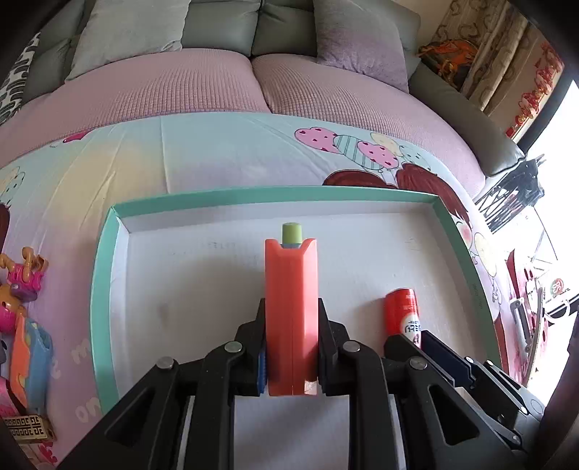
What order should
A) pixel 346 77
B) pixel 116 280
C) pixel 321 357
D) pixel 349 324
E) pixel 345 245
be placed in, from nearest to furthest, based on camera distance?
pixel 321 357 < pixel 116 280 < pixel 349 324 < pixel 345 245 < pixel 346 77

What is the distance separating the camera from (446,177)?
29.1 centimetres

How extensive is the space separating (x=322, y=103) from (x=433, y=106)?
2.327ft

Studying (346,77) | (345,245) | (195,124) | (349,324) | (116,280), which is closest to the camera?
(116,280)

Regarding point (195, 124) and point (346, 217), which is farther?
point (195, 124)

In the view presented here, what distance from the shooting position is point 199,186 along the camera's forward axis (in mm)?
163

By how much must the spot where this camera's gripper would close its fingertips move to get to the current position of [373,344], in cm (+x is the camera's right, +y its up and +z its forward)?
(5.8, -3.1, 0.4)

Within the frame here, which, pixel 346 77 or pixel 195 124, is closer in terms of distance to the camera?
pixel 195 124

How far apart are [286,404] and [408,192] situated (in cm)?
19.5

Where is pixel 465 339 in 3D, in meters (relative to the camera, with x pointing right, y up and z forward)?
(0.174, -0.089, 0.154)

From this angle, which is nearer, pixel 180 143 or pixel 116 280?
pixel 116 280

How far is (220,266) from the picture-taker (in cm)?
13.6

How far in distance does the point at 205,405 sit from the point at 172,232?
0.119m

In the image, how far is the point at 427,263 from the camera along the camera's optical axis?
0.602 ft

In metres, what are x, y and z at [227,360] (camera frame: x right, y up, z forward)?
(-0.022, -0.040, 0.070)

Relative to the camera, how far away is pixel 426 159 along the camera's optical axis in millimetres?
303

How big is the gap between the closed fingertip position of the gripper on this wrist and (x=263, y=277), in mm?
25

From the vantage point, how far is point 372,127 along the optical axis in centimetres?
35.5

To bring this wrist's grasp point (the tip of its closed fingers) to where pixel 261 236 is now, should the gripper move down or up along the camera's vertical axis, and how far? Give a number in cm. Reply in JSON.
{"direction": "up", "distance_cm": 4.3}

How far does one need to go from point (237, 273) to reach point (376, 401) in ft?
0.355

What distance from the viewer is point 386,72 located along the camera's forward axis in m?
0.547

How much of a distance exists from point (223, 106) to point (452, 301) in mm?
387

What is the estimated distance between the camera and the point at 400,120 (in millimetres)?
390

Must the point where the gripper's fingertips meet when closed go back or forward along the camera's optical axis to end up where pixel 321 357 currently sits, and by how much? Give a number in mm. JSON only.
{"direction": "back", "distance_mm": 54}

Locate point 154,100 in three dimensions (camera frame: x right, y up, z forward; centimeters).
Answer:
(-20.5, 22.7, 23.7)

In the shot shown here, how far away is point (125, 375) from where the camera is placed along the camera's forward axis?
0.085 metres

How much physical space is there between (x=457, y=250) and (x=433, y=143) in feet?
1.282
